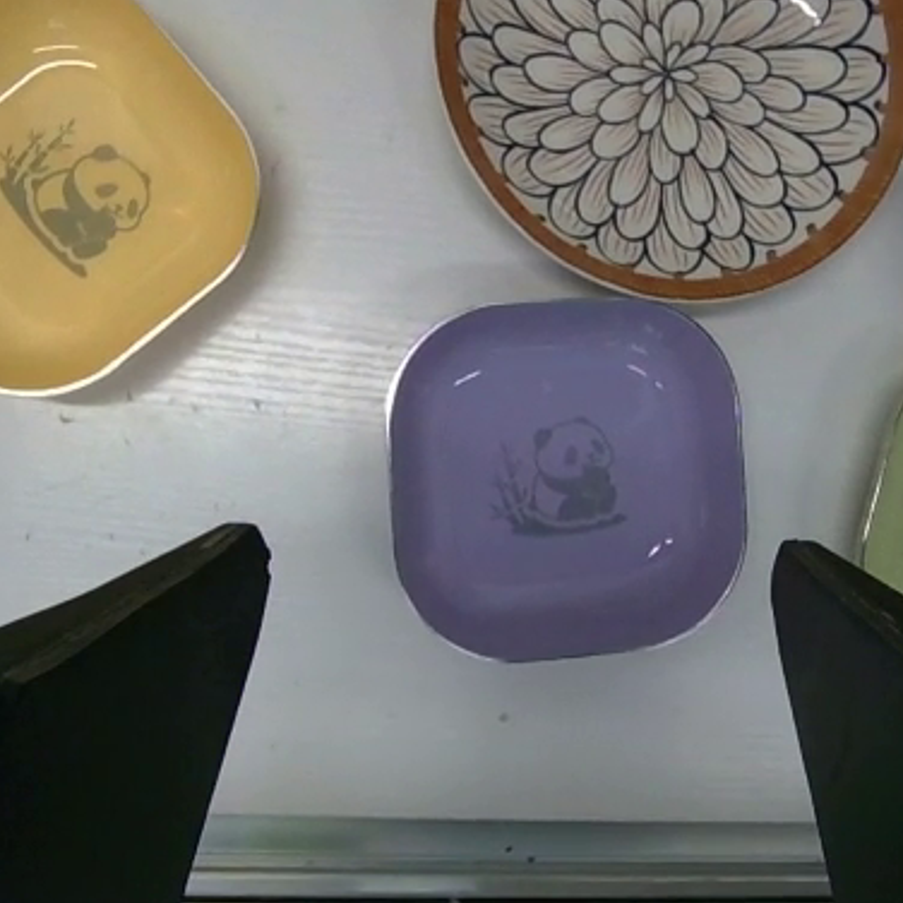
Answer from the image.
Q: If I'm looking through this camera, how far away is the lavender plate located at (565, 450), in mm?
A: 406
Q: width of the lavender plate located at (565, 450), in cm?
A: 14.5
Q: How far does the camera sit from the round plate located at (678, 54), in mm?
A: 414
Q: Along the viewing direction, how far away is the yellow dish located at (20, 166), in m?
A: 0.372
